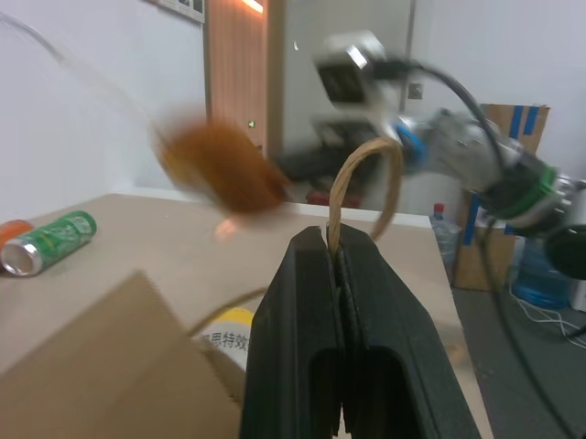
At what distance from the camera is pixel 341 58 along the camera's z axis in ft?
0.808

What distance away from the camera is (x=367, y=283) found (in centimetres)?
6.8

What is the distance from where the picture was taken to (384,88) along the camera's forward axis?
25.7 cm

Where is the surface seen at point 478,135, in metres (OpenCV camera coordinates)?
(0.149, -0.068, 0.290)

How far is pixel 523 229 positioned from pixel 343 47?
225mm

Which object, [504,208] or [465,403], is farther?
[504,208]

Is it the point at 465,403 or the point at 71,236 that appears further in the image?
the point at 71,236

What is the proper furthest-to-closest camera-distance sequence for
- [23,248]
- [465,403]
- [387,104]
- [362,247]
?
[23,248], [387,104], [362,247], [465,403]

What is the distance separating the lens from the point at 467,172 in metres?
0.305

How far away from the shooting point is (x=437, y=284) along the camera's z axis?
50.7 cm

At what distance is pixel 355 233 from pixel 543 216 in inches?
11.75

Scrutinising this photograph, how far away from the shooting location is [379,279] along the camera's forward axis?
0.229 ft

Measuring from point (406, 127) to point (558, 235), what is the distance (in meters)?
0.165

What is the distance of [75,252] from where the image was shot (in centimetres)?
57.5

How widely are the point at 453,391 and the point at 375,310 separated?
1.7 centimetres

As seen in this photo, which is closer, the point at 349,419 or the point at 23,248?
the point at 349,419

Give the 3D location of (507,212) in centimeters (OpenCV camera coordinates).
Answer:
(18.7, -0.6, 31.3)

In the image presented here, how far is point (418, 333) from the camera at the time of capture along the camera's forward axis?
0.062 metres

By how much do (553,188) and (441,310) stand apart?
0.613 feet

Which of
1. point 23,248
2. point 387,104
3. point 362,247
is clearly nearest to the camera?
point 362,247

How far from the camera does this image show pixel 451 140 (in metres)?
0.293

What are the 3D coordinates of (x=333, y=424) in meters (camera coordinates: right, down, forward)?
(0.007, 0.037, 0.064)
